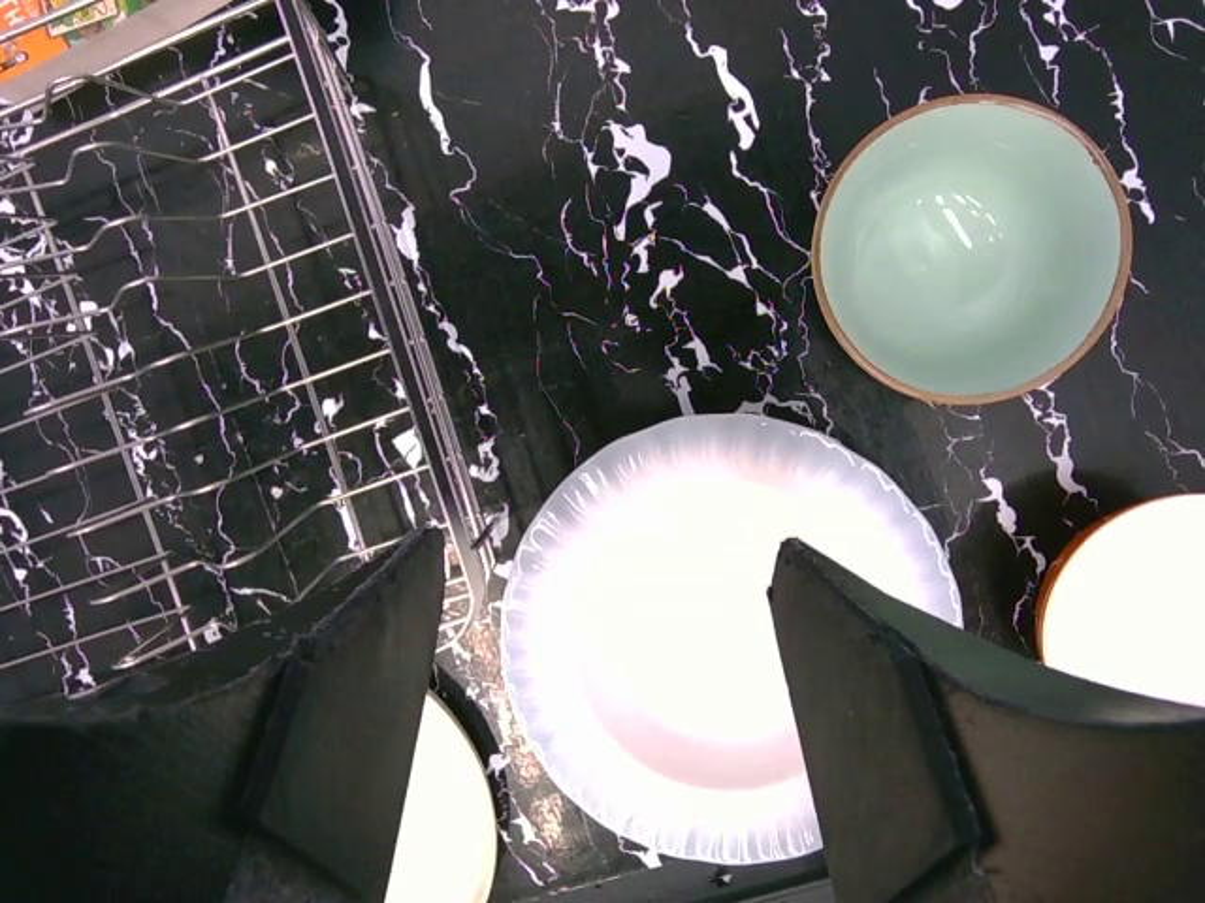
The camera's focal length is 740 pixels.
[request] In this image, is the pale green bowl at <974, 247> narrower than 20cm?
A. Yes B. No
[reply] A. Yes
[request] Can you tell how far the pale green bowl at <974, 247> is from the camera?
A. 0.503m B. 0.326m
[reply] B. 0.326m
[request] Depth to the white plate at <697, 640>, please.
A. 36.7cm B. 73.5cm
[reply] A. 36.7cm
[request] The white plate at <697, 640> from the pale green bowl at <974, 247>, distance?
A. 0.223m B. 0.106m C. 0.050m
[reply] A. 0.223m
